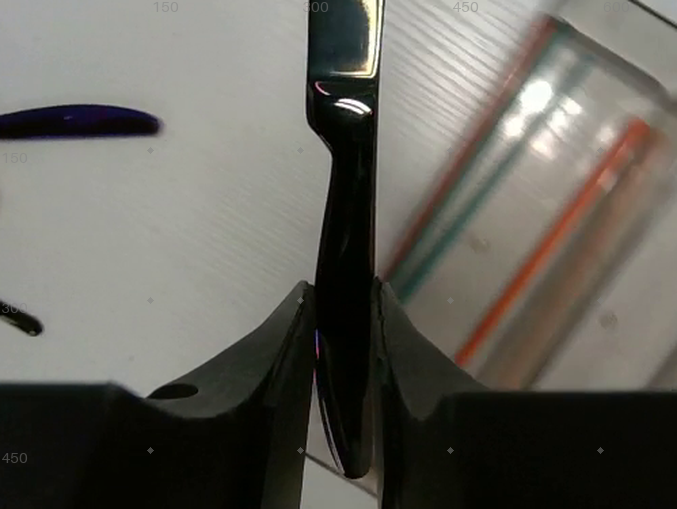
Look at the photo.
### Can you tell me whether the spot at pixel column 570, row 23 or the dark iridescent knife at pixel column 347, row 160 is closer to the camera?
Closer: the dark iridescent knife at pixel column 347, row 160

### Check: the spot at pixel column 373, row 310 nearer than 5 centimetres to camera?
no

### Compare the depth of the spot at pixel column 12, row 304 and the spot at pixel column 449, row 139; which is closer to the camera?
Going with the spot at pixel column 449, row 139.

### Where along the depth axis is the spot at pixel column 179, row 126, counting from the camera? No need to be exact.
Estimated at 28 centimetres.

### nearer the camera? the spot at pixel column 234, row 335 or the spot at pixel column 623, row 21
Looks like the spot at pixel column 623, row 21.

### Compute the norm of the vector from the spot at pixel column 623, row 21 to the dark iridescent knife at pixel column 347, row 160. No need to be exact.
Estimated: 20 centimetres.

